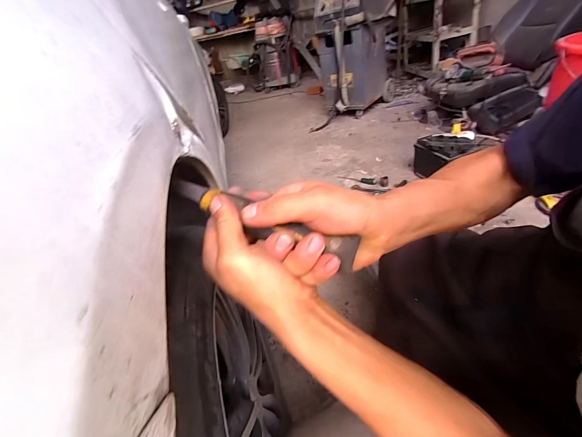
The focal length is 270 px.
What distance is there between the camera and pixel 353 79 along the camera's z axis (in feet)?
8.113

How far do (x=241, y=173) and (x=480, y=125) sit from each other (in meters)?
1.612

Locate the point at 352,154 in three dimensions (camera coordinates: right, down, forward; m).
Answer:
(0.445, -0.458, 1.937)

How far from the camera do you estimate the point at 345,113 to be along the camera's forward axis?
8.458ft

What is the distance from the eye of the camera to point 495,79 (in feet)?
5.178

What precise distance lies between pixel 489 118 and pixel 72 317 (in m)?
2.122

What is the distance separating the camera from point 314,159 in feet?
6.651

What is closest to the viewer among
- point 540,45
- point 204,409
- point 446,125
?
point 204,409

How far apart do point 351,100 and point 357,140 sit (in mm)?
591

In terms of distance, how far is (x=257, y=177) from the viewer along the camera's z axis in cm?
195.8

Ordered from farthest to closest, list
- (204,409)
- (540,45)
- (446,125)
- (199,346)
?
(446,125) → (540,45) → (199,346) → (204,409)

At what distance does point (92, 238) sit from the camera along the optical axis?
0.098m

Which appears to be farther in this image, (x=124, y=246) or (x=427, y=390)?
(x=427, y=390)

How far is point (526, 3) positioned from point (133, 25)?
8.394ft

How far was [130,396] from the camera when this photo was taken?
0.087 metres

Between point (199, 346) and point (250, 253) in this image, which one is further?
point (199, 346)

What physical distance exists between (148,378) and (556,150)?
366mm

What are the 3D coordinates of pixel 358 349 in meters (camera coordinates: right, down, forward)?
(0.053, 0.103, 0.211)

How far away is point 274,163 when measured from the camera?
2097mm

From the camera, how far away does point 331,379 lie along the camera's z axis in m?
0.200

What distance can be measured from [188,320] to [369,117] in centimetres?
273.4

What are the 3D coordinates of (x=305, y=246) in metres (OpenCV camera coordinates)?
(0.011, 0.021, 0.202)

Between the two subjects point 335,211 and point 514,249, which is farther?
point 514,249
